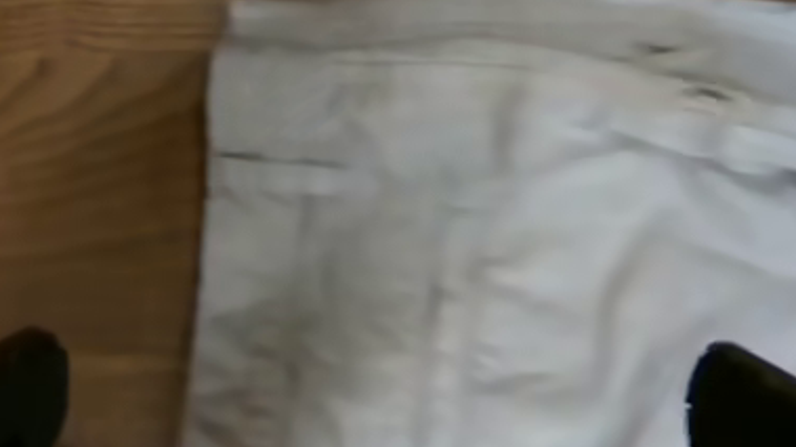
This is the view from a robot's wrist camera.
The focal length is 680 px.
Work out how far left or right the cloth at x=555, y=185 is from the claw. No need to be exact.
Answer:
right by 7 cm
Would the hand remain short of the cloth following a 9 cm forward move along its axis? (Y/N)
Answer:
Y
